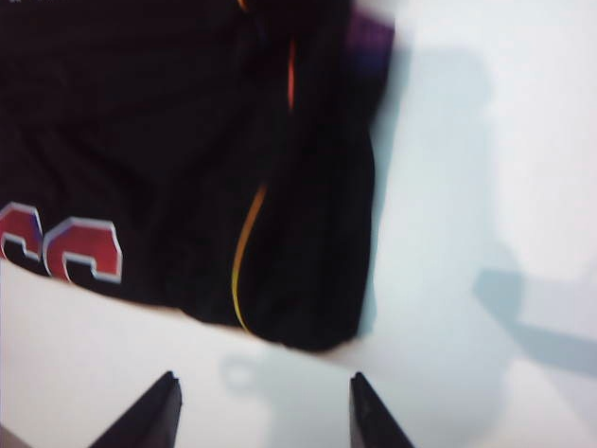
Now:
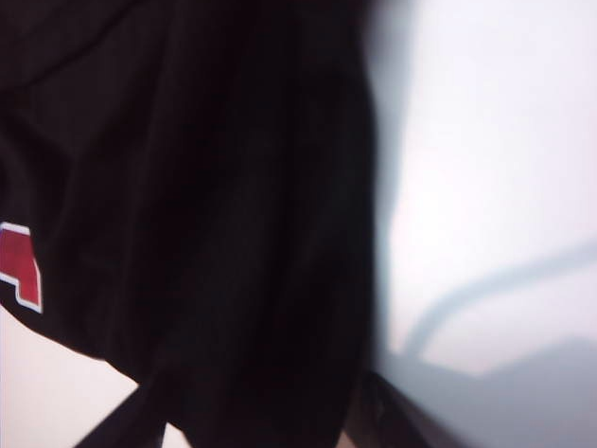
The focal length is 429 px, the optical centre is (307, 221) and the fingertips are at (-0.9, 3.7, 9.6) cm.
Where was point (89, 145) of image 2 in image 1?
[171, 167]
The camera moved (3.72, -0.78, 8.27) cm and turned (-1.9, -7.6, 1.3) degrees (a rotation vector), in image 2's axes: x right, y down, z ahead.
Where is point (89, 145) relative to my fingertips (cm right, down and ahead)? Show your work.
Same point in image 1: (171, 167)
Lens distortion: small
Corrected for the turn = (171, 167) rotated by (1.9, 7.6, -1.3) degrees = (230, 157)
Disparity in x = 230 - 89 = 141 px
Pixels from centre = 230 - 307 = -77 px
Depth = (focal length · move right - pixels from centre · move ahead) / disparity = (429 · 3.72 - (-77) · 8.27) / 141 = (1595.88 - (-636.79)) / 141 = 2232.67 / 141 = 15.8 cm
Right of the camera = (x - centre x) · depth / focal length = (89 - 307) · 15.8 / 429 = -8.0 cm
Down from the camera = (y - centre y) · depth / focal length = (145 - 221) · 15.8 / 429 = -2.8 cm
Offset = (right, down, depth) - fingertips = (-8.0, -2.8, 15.8) - (-0.9, 3.7, 9.6) = (-7.1, -6.5, 6.2) cm
Would closing now pinch that exact spot? no
